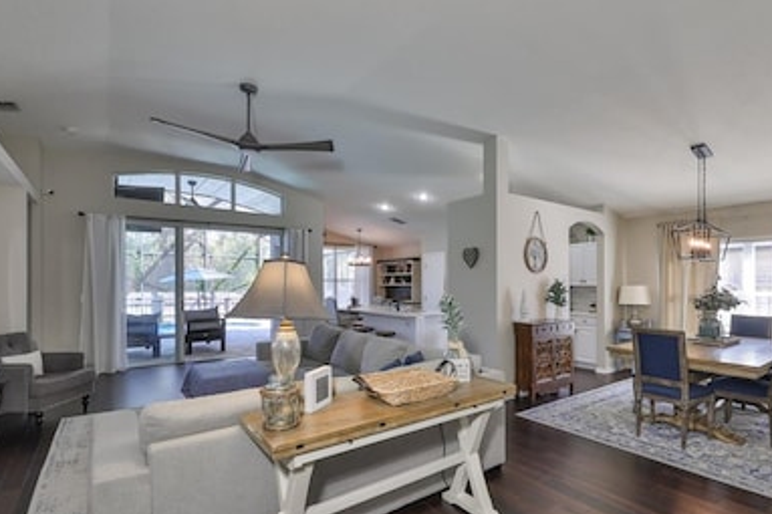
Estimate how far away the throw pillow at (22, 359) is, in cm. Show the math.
Endpoints: (1, 362), (42, 357)
Actual size ≈ 39.1 cm
Size in pixels = √((42 - 1)² + (362 - 357)²) = 41 px
Focal length ≈ 420 px
Depth = focal length · actual size / size in pixels = 420 · 39.1 / 41 = 400.5 cm
